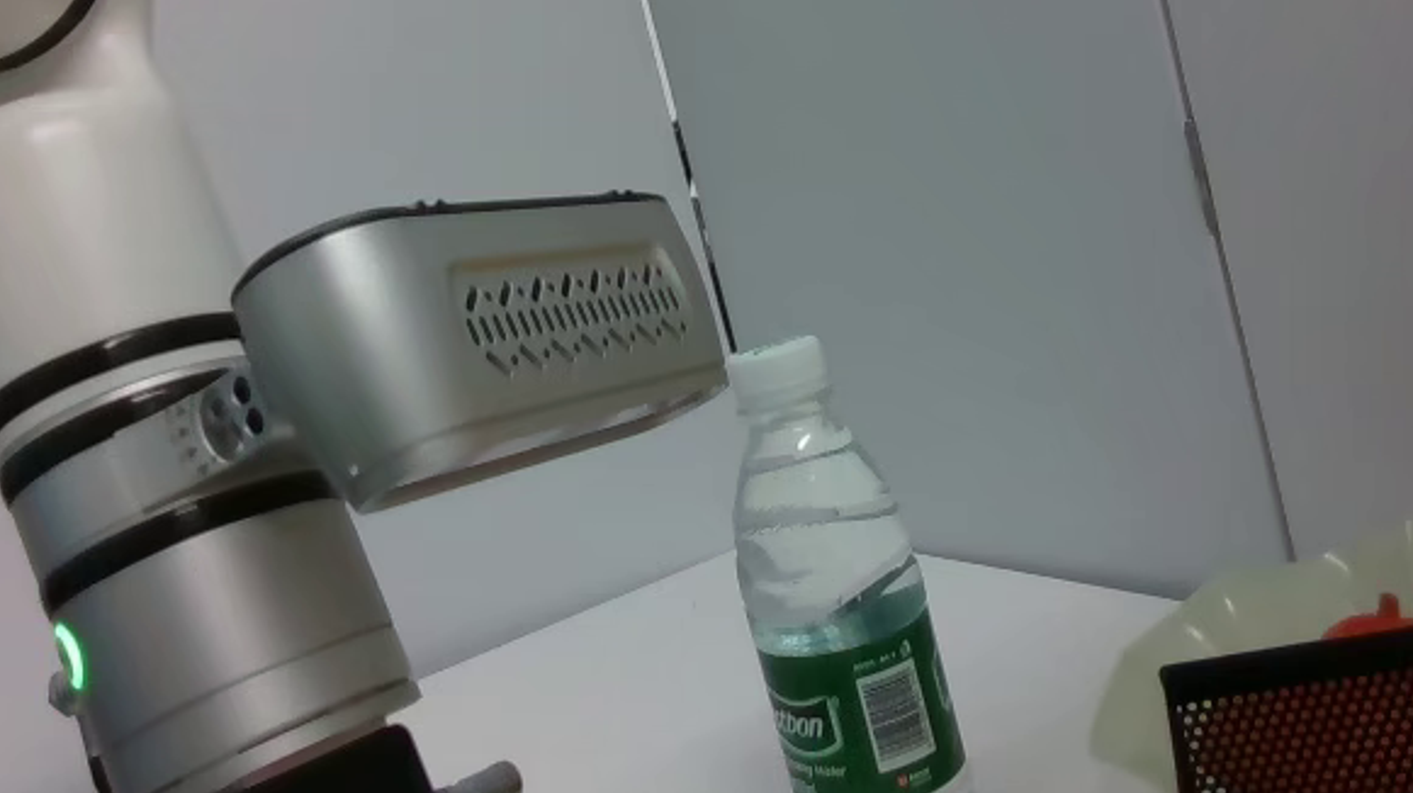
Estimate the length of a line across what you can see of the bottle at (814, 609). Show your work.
Physical size ≈ 5.8 cm
Edges: (750, 625), (923, 582)
Size in the image = √((923 − 750)² + (625 − 582)²) = 178 px
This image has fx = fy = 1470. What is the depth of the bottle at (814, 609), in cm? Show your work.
Distance = focal length × physical size ÷ size in the image = 1470 × 5.8 ÷ 178 = 47.9 cm
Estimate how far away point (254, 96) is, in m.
0.822
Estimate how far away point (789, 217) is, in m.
0.861
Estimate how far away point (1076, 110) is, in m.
0.646
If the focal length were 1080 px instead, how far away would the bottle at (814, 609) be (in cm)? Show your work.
Distance = focal length × physical size ÷ size in the image = 1080 × 5.8 ÷ 178 = 35.2 cm
